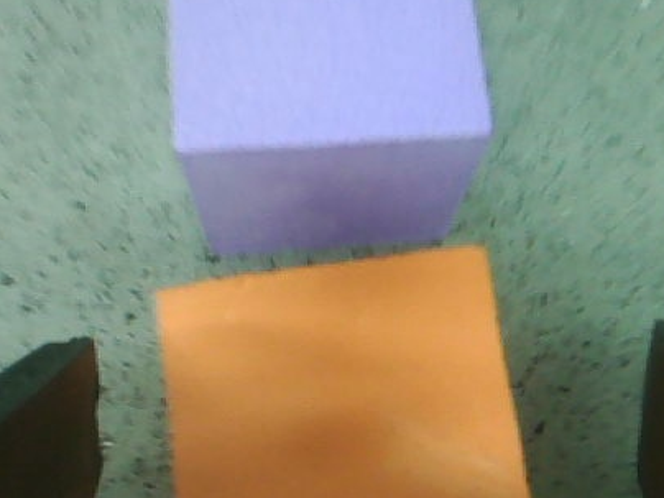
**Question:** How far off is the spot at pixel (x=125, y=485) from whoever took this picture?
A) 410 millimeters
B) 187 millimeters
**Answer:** B

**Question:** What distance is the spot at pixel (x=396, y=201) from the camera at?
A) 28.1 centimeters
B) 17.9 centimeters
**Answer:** B

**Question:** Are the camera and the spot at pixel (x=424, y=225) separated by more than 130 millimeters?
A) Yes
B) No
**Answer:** A

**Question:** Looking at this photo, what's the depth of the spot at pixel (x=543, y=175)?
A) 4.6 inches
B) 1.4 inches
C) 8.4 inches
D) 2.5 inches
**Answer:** C

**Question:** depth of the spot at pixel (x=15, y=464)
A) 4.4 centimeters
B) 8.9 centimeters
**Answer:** B

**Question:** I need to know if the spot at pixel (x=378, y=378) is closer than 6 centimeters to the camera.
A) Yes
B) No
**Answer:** B

